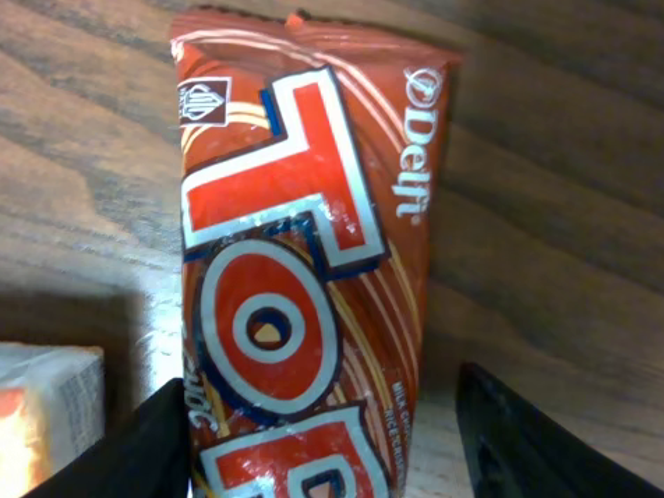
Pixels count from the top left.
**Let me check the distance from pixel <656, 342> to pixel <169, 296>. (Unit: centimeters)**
approx 10.4 cm

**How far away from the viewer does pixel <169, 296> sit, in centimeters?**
Close to 9.8 cm.

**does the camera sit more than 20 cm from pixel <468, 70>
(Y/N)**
N

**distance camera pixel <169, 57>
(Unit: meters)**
The depth is 0.090 m.

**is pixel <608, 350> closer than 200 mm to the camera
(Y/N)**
Y

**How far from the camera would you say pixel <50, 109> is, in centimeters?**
Roughly 9.2 cm.

